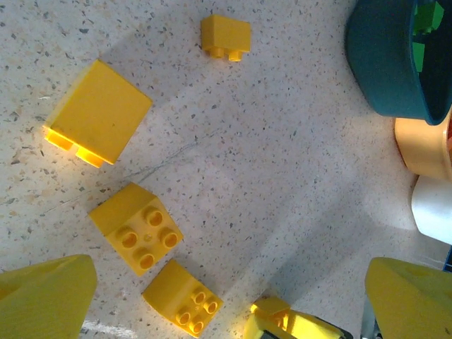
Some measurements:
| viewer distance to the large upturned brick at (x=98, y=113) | 12.5 cm. |
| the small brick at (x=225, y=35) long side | 3.4 cm. |
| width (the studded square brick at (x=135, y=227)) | 3.1 cm. |
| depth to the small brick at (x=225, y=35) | 17.9 cm. |
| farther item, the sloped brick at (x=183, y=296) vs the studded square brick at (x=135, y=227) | The sloped brick. |
